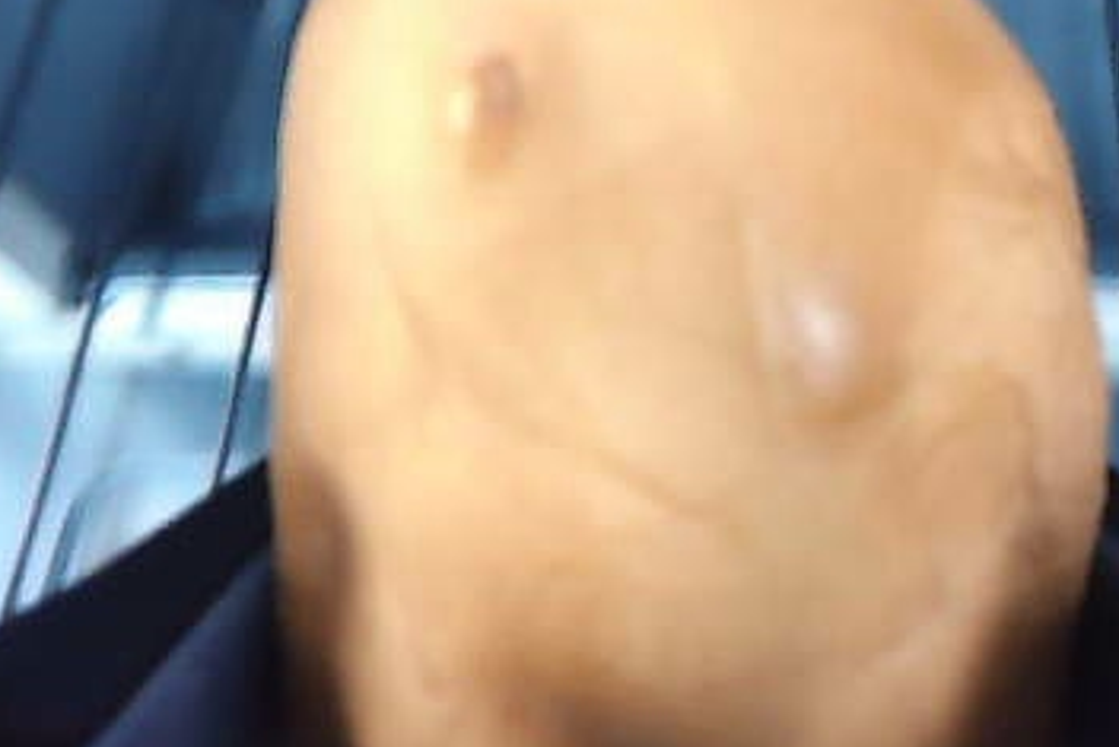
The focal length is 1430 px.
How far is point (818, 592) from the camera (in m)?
0.080
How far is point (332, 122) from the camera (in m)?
0.086
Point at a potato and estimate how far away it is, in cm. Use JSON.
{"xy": [681, 360], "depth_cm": 7.8}
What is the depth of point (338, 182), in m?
0.085
